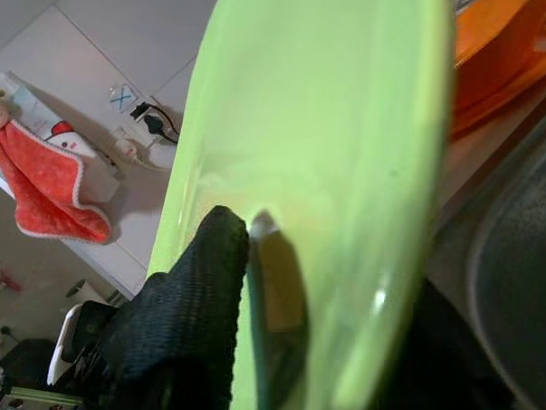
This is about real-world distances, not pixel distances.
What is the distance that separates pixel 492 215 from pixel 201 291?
0.685ft

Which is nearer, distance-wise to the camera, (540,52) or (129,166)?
(540,52)

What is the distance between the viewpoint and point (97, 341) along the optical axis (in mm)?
254

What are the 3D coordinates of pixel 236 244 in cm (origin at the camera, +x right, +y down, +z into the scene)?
(-0.8, 0.9, 8.3)

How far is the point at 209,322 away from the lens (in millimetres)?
62

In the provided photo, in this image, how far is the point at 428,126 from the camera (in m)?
0.07

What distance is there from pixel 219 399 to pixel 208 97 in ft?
0.59

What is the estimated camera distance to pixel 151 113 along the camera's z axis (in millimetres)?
757

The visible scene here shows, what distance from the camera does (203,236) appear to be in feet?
0.28

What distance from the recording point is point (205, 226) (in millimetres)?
90

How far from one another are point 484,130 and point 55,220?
0.76m

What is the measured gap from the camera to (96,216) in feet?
2.47

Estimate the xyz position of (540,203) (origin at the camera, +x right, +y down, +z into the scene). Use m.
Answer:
(0.160, -0.001, 0.216)

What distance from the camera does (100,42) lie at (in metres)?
0.77

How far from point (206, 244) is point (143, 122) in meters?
0.76

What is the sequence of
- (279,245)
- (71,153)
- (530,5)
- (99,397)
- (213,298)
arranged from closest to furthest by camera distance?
(213,298), (279,245), (99,397), (530,5), (71,153)

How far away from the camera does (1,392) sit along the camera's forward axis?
0.633 feet

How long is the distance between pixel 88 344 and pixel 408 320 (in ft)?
0.82

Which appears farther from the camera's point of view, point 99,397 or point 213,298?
point 99,397

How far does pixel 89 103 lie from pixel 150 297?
0.83 m

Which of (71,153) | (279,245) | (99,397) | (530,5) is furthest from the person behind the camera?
(71,153)

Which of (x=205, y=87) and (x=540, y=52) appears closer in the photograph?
(x=205, y=87)

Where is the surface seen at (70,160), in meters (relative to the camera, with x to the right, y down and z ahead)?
(-0.390, -0.087, 0.682)
